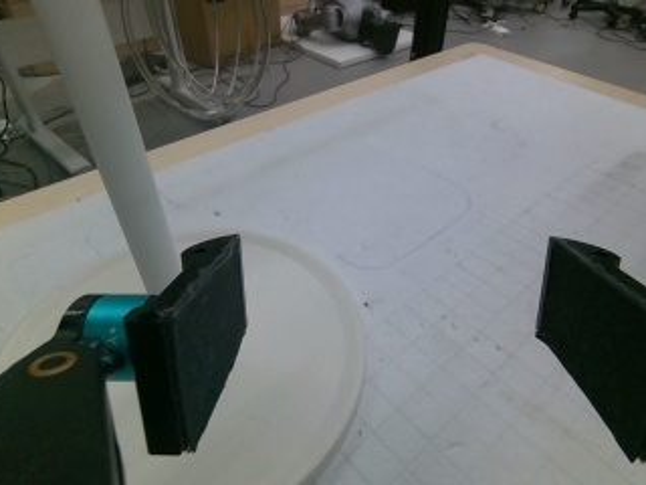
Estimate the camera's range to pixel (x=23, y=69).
2.112 metres

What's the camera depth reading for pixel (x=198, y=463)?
0.212 metres

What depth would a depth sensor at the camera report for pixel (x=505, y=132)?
0.479 metres

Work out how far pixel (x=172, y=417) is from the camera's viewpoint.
0.072 metres

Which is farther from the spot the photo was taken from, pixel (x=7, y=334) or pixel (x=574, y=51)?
pixel (x=574, y=51)

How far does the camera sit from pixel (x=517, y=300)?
0.298 metres

